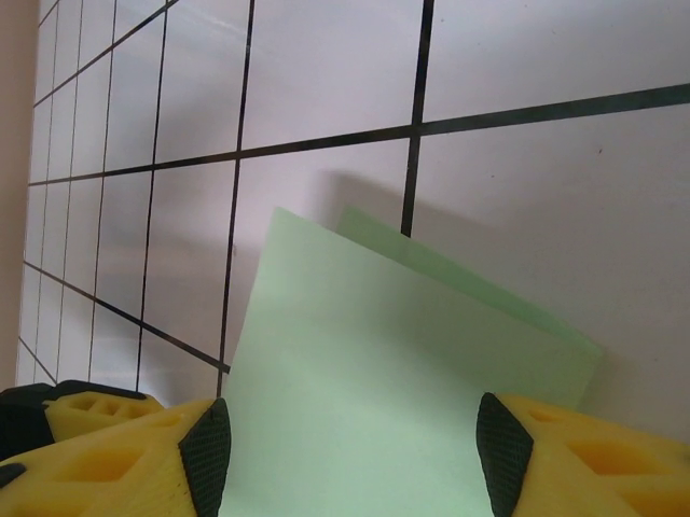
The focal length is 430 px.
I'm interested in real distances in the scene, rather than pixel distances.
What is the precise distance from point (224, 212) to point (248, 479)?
0.385 ft

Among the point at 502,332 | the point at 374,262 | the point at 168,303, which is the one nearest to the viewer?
the point at 502,332

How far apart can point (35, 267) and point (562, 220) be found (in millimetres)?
586

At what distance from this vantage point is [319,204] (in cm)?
15.8

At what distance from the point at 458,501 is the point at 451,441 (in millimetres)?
15

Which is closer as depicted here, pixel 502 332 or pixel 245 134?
pixel 502 332

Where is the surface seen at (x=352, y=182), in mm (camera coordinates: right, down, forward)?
(3, -28, 147)

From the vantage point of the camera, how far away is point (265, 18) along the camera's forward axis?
187mm

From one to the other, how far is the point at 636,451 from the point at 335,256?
92 millimetres

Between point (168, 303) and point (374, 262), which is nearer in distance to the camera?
point (374, 262)

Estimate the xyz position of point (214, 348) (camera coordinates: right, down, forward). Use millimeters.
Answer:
(-64, 42, 208)

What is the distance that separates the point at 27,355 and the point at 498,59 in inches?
24.21

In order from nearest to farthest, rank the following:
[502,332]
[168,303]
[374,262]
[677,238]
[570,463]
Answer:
[570,463]
[677,238]
[502,332]
[374,262]
[168,303]

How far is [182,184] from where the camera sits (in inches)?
9.34

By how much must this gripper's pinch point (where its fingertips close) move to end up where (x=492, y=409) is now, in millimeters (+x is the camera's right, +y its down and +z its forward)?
(27, -5, -9)

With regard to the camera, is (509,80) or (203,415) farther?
(509,80)

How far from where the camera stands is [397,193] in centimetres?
13.3

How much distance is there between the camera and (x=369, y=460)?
0.427ft

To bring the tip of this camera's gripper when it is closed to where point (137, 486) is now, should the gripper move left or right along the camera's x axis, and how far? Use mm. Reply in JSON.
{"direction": "left", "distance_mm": 31}

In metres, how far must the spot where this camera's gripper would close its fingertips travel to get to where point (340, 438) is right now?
0.049

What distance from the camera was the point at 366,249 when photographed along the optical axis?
13.1 cm

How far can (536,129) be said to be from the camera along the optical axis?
0.104 metres

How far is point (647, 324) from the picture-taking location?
0.087 metres

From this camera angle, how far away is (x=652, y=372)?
86 millimetres

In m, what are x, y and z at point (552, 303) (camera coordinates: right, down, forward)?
(0.049, 0.010, 0.100)

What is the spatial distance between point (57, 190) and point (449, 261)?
46.3cm

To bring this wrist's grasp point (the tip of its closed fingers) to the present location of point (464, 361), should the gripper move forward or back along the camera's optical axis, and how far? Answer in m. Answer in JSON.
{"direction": "forward", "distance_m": 0.019}
